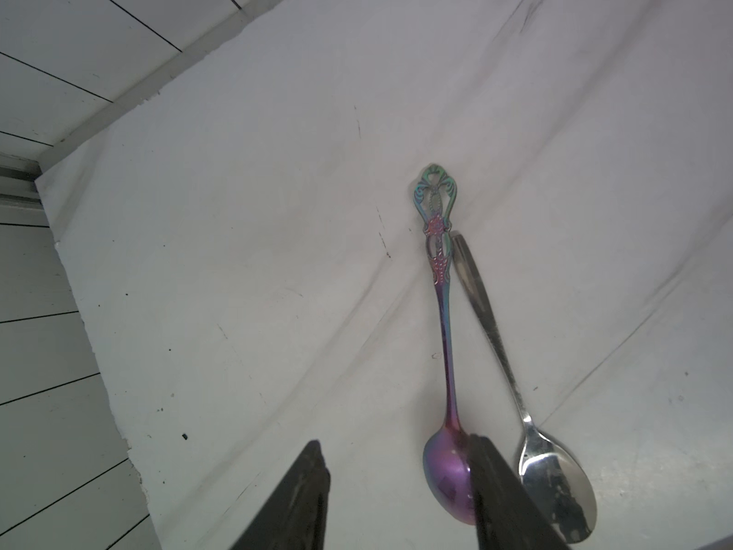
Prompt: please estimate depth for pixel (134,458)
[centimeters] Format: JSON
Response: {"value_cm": 26.4}

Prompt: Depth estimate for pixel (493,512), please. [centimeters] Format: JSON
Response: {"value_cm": 6.7}

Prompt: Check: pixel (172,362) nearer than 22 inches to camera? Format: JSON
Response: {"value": true}

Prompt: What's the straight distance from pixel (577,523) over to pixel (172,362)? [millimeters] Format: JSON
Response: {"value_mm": 287}

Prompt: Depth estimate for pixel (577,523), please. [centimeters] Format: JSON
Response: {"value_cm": 16.7}

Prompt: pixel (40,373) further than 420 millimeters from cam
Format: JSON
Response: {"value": false}

